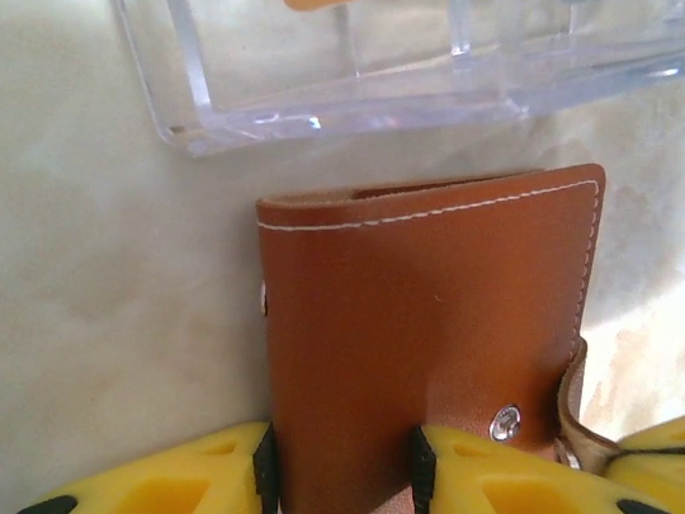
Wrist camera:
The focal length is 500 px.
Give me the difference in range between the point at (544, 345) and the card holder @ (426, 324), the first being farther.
0.021 meters.
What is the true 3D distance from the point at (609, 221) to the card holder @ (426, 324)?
0.089 meters.
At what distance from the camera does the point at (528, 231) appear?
0.093 meters.
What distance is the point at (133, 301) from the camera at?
0.073 meters.
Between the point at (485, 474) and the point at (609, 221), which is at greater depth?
The point at (609, 221).
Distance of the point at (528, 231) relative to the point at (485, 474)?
0.045 meters.
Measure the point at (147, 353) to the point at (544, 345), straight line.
0.079 meters.
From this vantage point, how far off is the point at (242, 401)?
0.088 meters.
